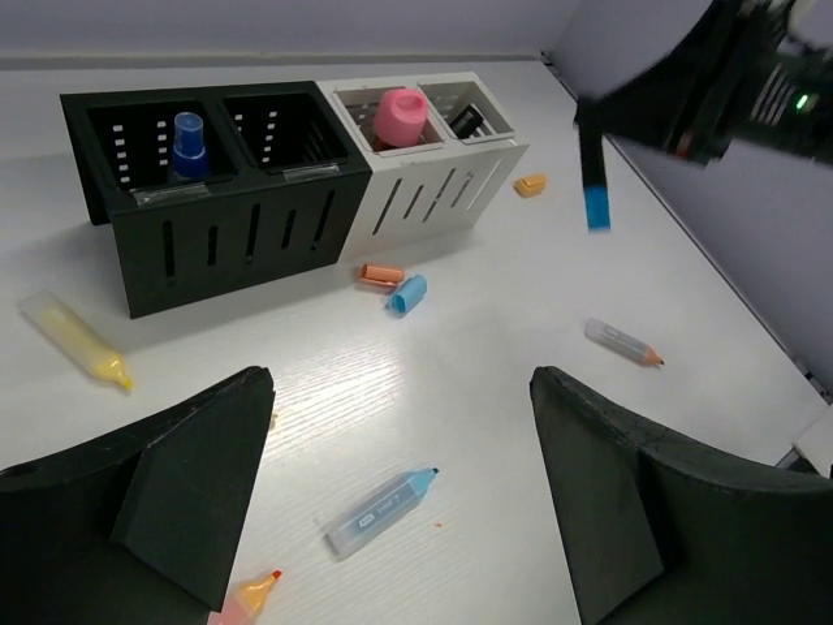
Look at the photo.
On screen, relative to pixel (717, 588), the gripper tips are higher.
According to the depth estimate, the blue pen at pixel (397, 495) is 39 cm from the camera.
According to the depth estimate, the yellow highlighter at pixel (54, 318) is 37 cm from the camera.
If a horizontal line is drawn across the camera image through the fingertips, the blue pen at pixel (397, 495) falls below it.
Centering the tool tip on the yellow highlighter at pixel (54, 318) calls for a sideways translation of 27 cm left.
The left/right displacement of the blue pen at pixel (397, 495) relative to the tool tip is 1 cm left.
